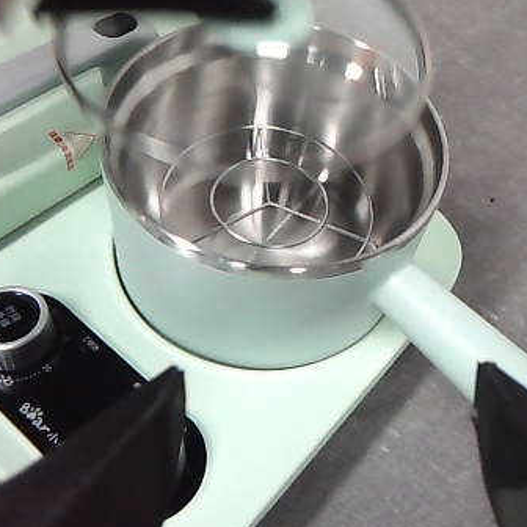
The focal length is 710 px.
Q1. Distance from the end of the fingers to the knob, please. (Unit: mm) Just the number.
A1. 232

